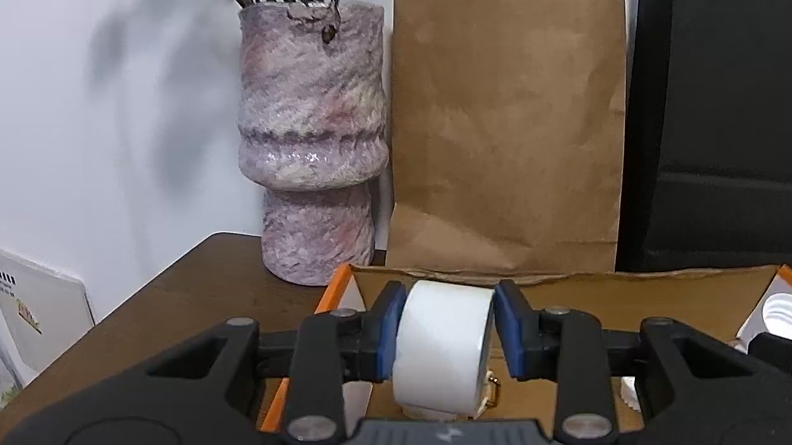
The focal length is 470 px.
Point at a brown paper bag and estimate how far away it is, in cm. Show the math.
Location: (508, 127)
Edge pixels: (392, 80), (624, 87)
Apparent size = sqrt((624 - 392)^2 + (87 - 80)^2) = 232 px
True size: about 19.8 cm
Distance from the camera = focal length * true size / apparent size = 470 * 19.8 / 232 = 40.1 cm
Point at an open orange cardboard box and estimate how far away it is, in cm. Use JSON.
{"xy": [580, 281], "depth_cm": 29.1}
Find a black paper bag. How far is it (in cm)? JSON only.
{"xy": [762, 121], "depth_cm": 31.0}
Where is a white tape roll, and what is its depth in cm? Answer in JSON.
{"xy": [442, 351], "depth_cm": 11.4}
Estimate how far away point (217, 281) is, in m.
0.380
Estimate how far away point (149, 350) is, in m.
0.271
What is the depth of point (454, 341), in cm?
11.5
